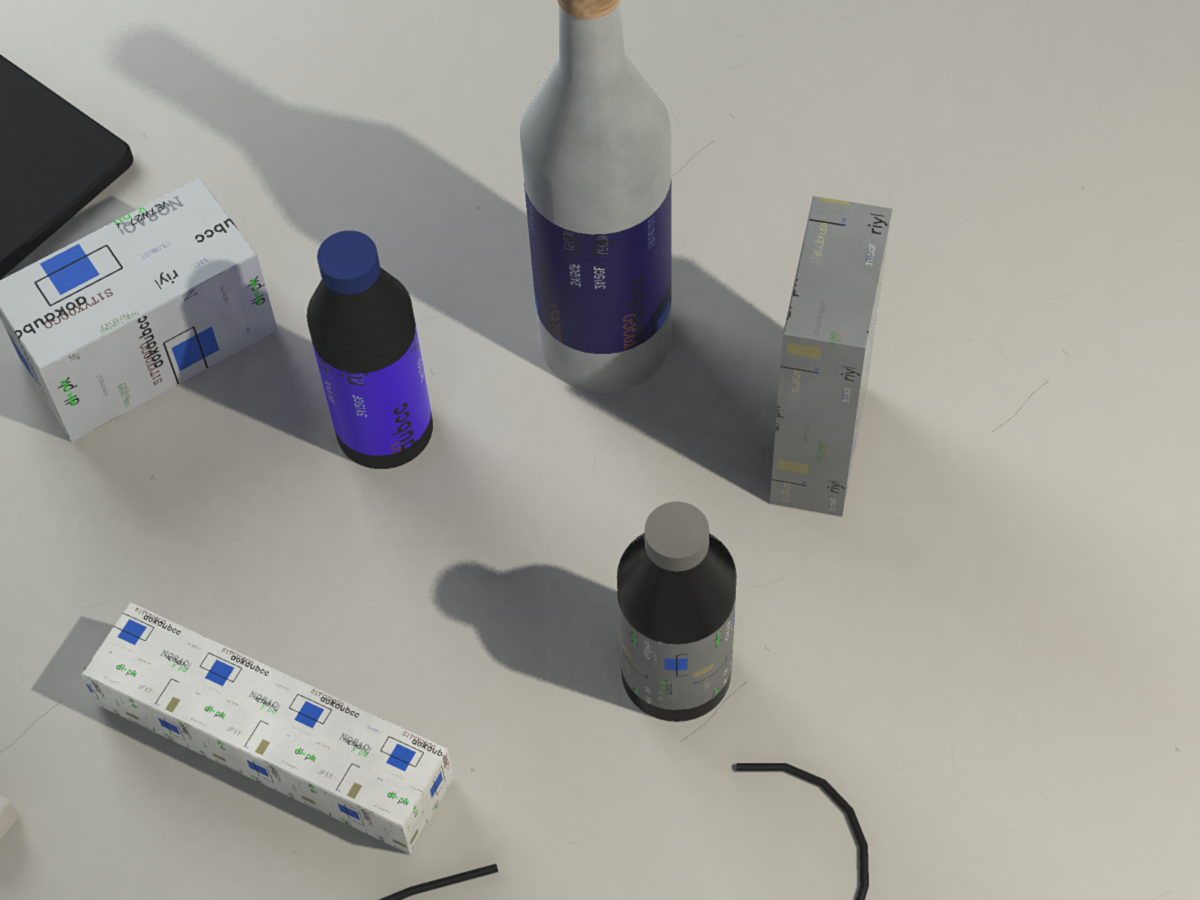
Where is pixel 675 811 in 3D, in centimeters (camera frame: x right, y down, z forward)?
(3.8, 18.3, 110.2)

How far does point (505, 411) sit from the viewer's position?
4.027 feet

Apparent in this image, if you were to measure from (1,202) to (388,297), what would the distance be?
1.059ft

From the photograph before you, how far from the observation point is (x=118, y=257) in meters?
1.20

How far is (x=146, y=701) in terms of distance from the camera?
110.0 cm

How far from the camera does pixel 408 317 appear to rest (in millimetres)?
1121

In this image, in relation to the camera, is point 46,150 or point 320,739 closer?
point 320,739

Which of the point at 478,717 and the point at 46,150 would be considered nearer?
the point at 478,717

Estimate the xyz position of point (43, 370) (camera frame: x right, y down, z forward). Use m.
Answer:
(-0.297, -0.042, 1.163)

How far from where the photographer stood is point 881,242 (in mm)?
1075

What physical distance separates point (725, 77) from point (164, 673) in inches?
20.26

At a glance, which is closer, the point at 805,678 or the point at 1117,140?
the point at 805,678

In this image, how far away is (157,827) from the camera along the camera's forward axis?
3.628ft

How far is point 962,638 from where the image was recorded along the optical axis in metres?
1.15

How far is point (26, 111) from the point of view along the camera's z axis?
133.4cm

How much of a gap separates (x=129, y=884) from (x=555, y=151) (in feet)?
1.38

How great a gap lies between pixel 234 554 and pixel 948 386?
40.8 cm
